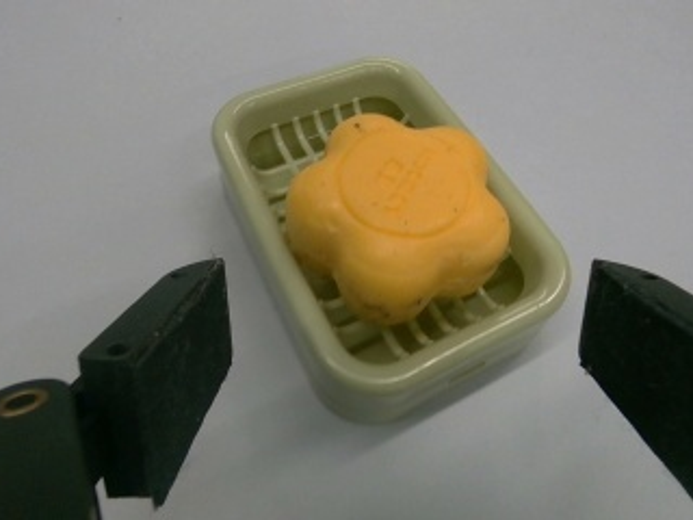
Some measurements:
**The soap dish at (535, 293) is the goal: which vertical direction on screen gets the orange flower-shaped soap there?**
down

**Locate the orange flower-shaped soap first; is the soap dish at (535, 293) on its left or right side in the image?**
right

**Is the orange flower-shaped soap too big across to fit between gripper fingers set to 3 centimetres?**
yes

